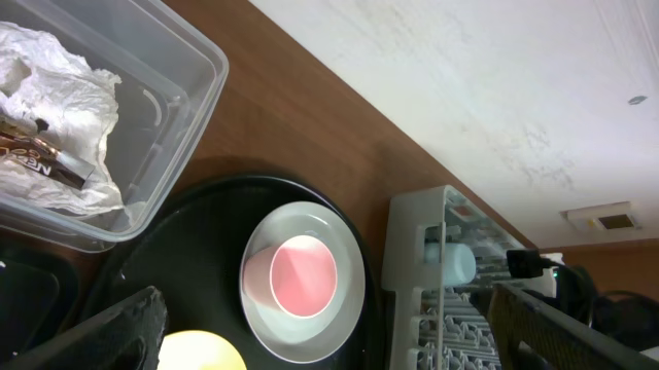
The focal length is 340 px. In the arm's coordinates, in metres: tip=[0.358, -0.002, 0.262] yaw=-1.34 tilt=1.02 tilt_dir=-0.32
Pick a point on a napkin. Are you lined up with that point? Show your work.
Napkin: pixel (62, 93)
Going straight down, the gripper lands at: (123, 304)
Gap right in the picture ≈ -0.084 m
Gap up in the picture ≈ 0.155 m
Picture right, in the arm's axes = (cos(yaw), sin(yaw)) = (cos(-1.34), sin(-1.34)) = (0.229, -0.973)
Picture up, in the arm's axes = (-sin(yaw), cos(yaw)) = (0.973, 0.229)
Move = gap right × picture right + gap up × picture up = -0.084 × (0.229, -0.973) + 0.155 × (0.973, 0.229) = (0.132, 0.117) m
Goal = tip + move = (0.358, -0.002) + (0.132, 0.117) = (0.490, 0.115) m
Distance to move = √(0.132² + 0.117²) = 0.176 m
Lined up (within 0.02 m)? 0.176 ≥ 0.02, so no
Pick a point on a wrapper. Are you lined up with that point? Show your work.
Wrapper: pixel (37, 163)
Going straight down, the gripper lands at: (123, 304)
Gap right in the picture ≈ -0.084 m
Gap up in the picture ≈ 0.100 m
Picture right, in the arm's axes = (cos(yaw), sin(yaw)) = (cos(-1.34), sin(-1.34)) = (0.229, -0.973)
Picture up, in the arm's axes = (-sin(yaw), cos(yaw)) = (0.973, 0.229)
Move = gap right × picture right + gap up × picture up = -0.084 × (0.229, -0.973) + 0.100 × (0.973, 0.229) = (0.078, 0.105) m
Goal = tip + move = (0.358, -0.002) + (0.078, 0.105) = (0.436, 0.103) m
Distance to move = √(0.078² + 0.105²) = 0.131 m
Lined up (within 0.02 m)? 0.131 ≥ 0.02, so no
